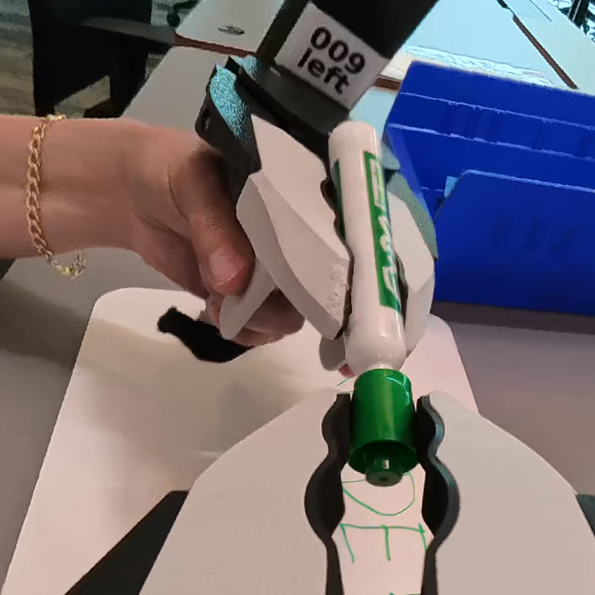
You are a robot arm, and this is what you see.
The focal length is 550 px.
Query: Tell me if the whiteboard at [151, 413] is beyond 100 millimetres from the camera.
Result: yes
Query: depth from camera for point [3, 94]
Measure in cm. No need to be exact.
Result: 265 centimetres
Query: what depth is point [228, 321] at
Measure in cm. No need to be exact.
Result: 20 centimetres
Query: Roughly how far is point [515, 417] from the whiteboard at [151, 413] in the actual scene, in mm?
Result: 213 millimetres
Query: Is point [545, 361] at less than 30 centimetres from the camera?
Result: no
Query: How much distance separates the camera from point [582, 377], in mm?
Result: 359 millimetres
